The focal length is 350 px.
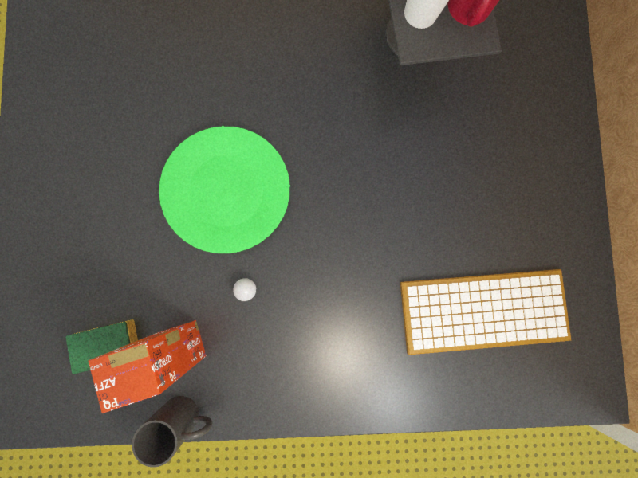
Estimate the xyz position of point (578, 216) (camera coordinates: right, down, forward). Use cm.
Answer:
(49.9, -4.4, 67.8)

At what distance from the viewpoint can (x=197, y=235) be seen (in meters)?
0.638

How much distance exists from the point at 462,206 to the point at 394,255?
16.1cm

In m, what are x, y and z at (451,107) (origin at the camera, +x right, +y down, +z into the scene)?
(0.260, -0.258, 0.690)

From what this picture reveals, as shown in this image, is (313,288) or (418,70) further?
(418,70)

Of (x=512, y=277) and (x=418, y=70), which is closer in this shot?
(x=512, y=277)

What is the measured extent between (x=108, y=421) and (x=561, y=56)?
3.604 feet

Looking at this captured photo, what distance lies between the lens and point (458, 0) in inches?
21.35

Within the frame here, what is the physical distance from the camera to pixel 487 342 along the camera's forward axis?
63.2cm

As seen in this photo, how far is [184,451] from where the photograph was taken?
58.44 inches

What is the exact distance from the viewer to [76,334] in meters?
0.595

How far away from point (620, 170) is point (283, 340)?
0.694 meters

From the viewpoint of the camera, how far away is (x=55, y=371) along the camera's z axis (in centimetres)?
62.0

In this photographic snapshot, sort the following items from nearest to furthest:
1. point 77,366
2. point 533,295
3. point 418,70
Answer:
point 77,366 → point 533,295 → point 418,70

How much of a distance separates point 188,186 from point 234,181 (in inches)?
3.31

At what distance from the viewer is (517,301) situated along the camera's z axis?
2.103 ft

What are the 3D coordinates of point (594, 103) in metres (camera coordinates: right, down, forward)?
(0.547, -0.269, 0.701)

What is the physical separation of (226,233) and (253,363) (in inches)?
9.47

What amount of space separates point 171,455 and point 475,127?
30.18 inches

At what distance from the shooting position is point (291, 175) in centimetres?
66.7

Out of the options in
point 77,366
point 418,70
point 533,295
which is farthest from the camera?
point 418,70

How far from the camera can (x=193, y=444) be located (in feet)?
4.881
